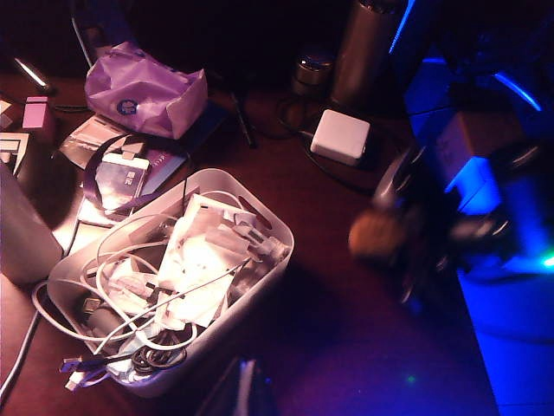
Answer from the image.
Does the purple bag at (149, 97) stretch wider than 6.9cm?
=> Yep
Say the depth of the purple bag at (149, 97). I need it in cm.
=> 52cm
